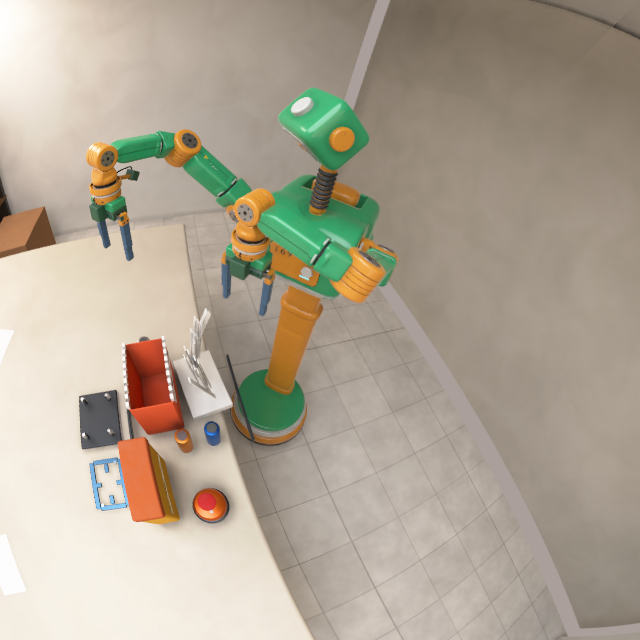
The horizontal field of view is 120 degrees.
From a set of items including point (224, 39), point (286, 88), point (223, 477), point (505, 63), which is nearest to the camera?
point (223, 477)

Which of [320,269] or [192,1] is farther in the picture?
[192,1]

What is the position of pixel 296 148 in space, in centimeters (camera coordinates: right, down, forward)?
(-22.3, -162.6, 257.4)

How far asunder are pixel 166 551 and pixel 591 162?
2307 millimetres

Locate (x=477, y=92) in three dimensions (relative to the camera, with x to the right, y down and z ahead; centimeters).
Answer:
(103.9, -150.1, 142.7)

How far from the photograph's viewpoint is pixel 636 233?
846 mm

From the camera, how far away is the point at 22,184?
152.6 cm

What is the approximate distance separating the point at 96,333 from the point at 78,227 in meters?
2.136

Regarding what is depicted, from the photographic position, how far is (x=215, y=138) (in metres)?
2.184

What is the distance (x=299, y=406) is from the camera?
152.1 centimetres

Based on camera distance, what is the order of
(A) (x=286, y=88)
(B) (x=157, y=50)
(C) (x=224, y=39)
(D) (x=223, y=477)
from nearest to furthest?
(D) (x=223, y=477) < (B) (x=157, y=50) < (C) (x=224, y=39) < (A) (x=286, y=88)

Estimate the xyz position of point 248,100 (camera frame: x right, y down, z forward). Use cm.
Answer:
(-59.2, -181.7, 202.3)

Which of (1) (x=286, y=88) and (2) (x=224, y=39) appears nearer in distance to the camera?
(2) (x=224, y=39)

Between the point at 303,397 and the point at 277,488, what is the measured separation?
19.98 inches

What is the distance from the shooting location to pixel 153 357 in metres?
0.802

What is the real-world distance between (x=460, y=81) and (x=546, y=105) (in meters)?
0.695

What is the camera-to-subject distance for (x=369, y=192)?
2.712 m

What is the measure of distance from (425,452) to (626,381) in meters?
1.283

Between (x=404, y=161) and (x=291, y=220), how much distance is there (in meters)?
2.233

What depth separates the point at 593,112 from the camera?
0.838 meters

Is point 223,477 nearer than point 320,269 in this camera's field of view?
No

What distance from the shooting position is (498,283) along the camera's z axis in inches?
66.99

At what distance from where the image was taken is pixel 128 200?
2240 mm
